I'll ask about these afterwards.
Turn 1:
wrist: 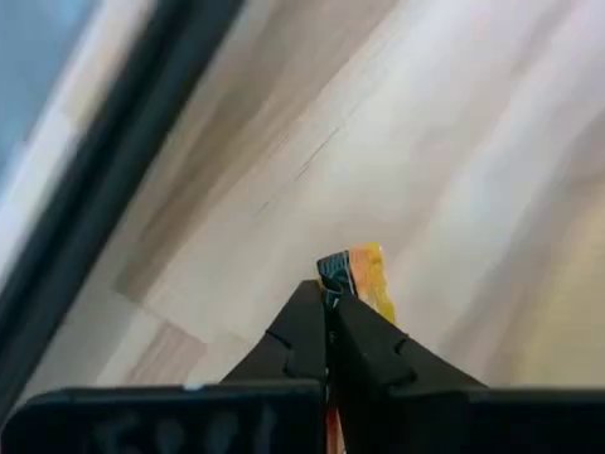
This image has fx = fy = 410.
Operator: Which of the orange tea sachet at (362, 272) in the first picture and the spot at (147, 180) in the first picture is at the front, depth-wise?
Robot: orange tea sachet at (362, 272) in the first picture
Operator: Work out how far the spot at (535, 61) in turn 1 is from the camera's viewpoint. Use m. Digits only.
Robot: 0.141
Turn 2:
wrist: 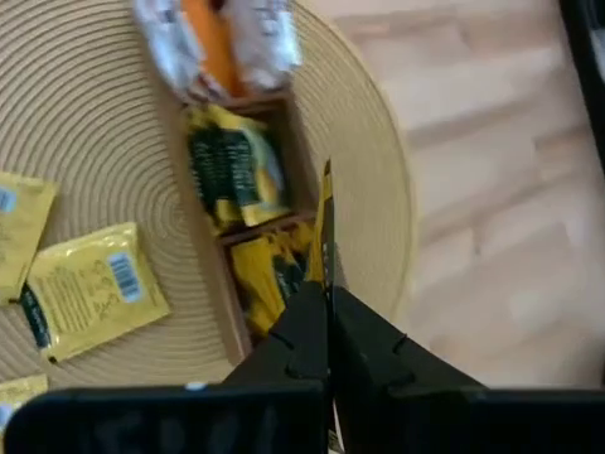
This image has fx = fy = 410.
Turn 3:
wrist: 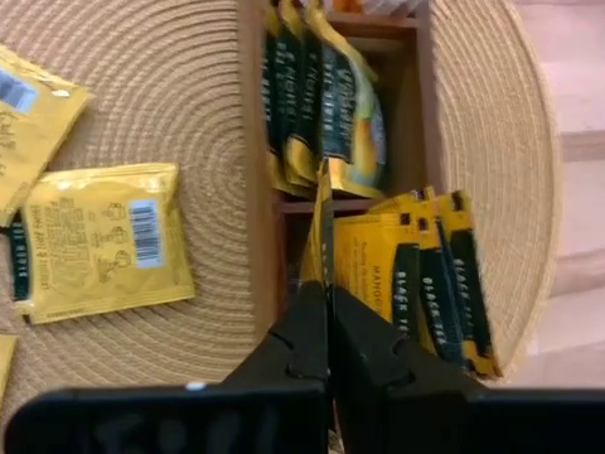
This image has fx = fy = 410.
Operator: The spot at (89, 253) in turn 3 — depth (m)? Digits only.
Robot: 0.179
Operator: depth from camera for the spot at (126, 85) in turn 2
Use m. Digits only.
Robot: 0.263
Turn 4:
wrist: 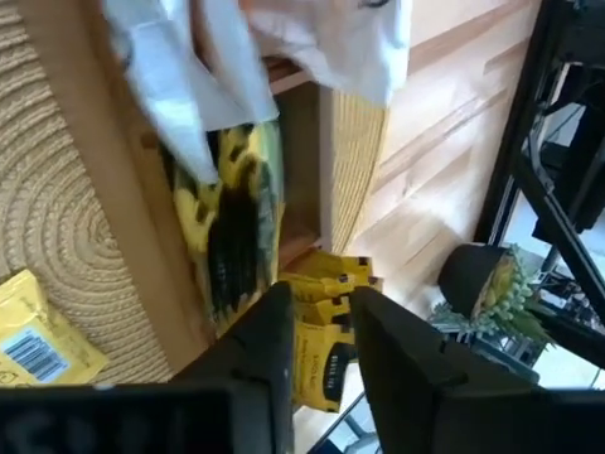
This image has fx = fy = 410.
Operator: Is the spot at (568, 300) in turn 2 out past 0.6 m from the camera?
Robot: no
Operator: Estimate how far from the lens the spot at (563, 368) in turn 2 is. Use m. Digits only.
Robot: 0.414
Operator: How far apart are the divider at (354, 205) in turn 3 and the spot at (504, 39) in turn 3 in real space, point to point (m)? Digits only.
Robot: 0.165
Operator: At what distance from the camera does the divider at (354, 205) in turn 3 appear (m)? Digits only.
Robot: 0.158
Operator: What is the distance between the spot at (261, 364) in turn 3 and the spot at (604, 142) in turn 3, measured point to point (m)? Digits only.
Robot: 0.290
